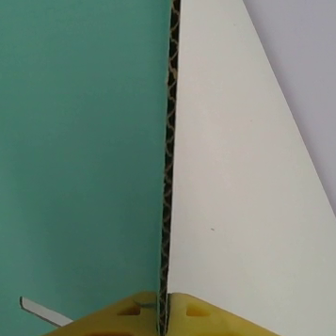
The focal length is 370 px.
Next: pixel column 322, row 171 or pixel column 302, row 322, which is closer to the camera?
pixel column 302, row 322

Estimate how far from the lens pixel column 319, row 152 is. Give it in inches.
20.7

Pixel column 322, row 171 is how far from pixel column 319, row 152, in inches?
1.2

distance pixel column 247, row 257 and pixel column 203, row 192
Give it in inches.
3.3

Please tell me the depth of pixel column 203, row 192 as seen from the camera. Give it in inches.
13.9

Is the separation between pixel column 262, row 316 and the camera under 6.1 in?
no

Compare pixel column 306, row 7 with pixel column 247, row 257: which one is closer to the camera?
pixel column 247, row 257

